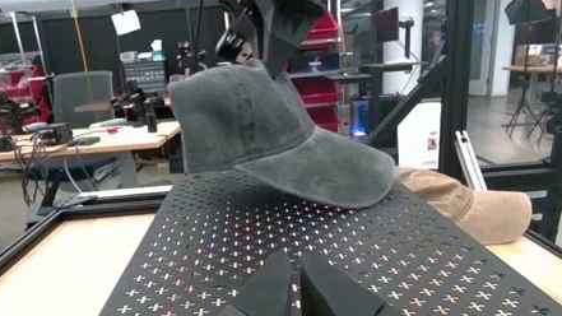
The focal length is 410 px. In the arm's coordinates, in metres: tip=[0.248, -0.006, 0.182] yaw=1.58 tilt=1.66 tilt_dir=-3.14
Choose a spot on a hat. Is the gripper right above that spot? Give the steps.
Hat: at (256, 115)
Spot straight below the gripper: below the image
Gap right in the image: about -0.011 m
Gap up in the image: about 0.212 m
Image right, in the arm's axes = (cos(yaw), sin(yaw)) = (cos(1.58), sin(1.58)) = (-0.009, 1.000)
Image up, in the arm's axes = (-sin(yaw), cos(yaw)) = (-1.000, -0.009)
Move = gap right * image right + gap up * image up = -0.011 * (-0.009, 1.000) + 0.212 * (-1.000, -0.009) = (-0.212, -0.013) m
Goal = tip + move = (0.248, -0.006) + (-0.212, -0.013) = (0.036, -0.019) m
Length of the move = sqrt((-0.212)^2 + (-0.013)^2) = 0.212 m
Lined up (within 0.02 m)? 0.212 >= 0.02, so no
